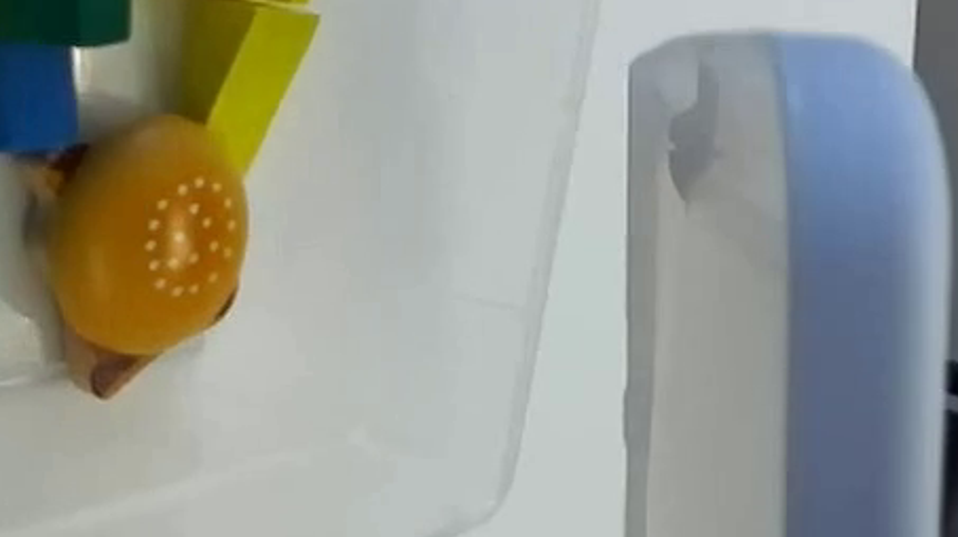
Suppose you trimmed away the left half of the picture. Would most of the orange toy remain?
no
Which vertical line of a 3x3 composition grid lies closer to the orange toy: right or left?
left
